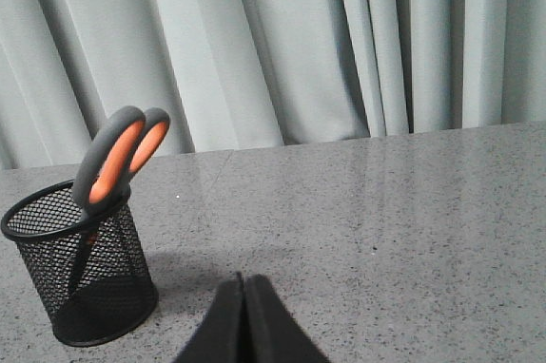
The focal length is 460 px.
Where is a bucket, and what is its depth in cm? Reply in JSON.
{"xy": [80, 264], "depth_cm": 30.9}
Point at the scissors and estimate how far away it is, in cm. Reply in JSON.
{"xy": [119, 160], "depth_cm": 27.9}
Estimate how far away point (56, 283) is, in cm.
31.4
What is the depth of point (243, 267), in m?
0.39
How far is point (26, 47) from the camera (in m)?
0.64
